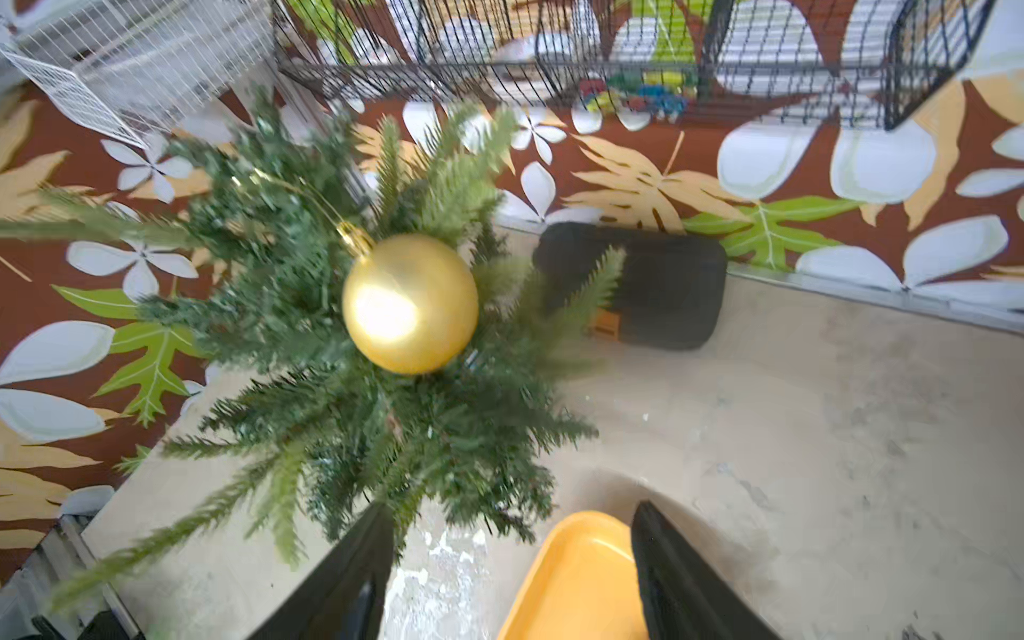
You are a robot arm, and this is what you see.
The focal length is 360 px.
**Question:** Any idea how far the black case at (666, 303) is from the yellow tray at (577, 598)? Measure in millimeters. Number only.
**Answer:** 309

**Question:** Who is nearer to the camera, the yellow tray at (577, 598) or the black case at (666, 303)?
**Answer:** yellow tray

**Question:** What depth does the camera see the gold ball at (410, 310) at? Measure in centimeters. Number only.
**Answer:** 14

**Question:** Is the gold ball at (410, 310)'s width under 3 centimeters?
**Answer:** no

